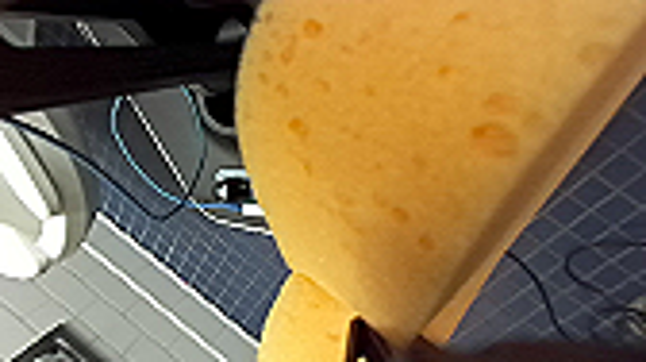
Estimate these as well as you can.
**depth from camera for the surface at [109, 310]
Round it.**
Roughly 95 centimetres

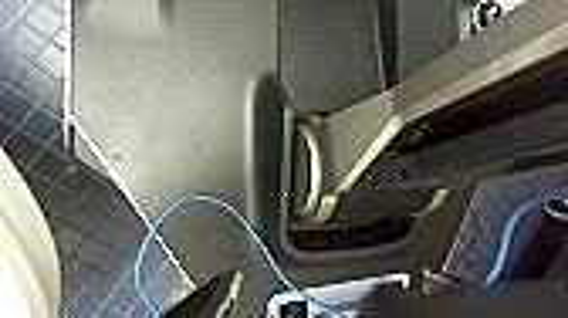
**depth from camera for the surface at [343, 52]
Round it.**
Roughly 45 centimetres

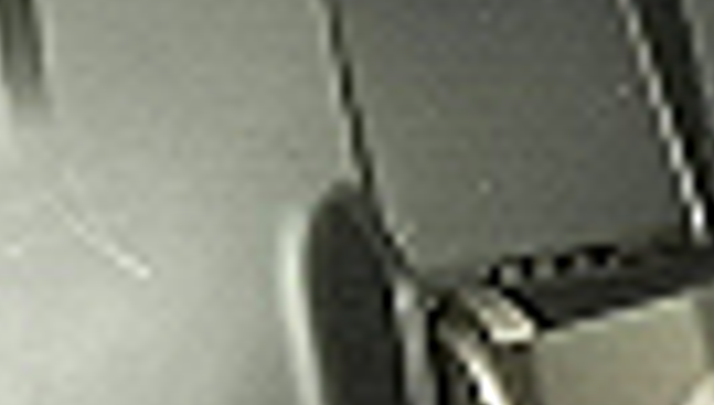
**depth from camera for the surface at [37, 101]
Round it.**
Roughly 40 centimetres

